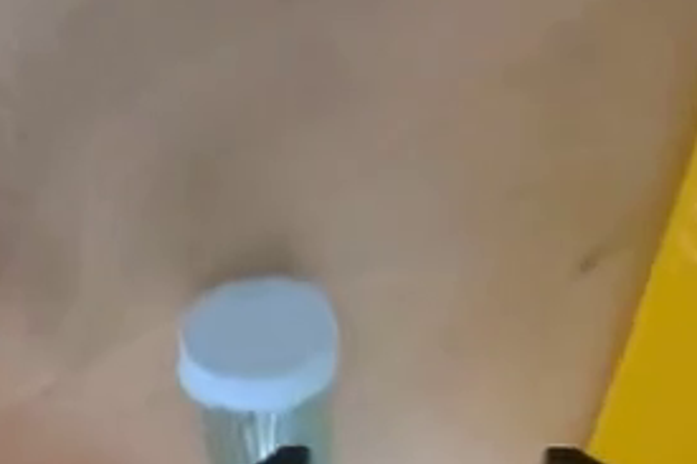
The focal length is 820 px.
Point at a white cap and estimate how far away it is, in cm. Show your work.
Location: (262, 323)
Opposite edges: (181, 344), (338, 344)
Apparent size = 338 - 181 = 157 px
Actual size ≈ 2.9 cm
Depth = focal length * actual size / apparent size = 820 * 2.9 / 157 = 15.1 cm
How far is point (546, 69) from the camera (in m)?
0.156
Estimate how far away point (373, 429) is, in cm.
20.7
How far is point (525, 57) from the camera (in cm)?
15.3
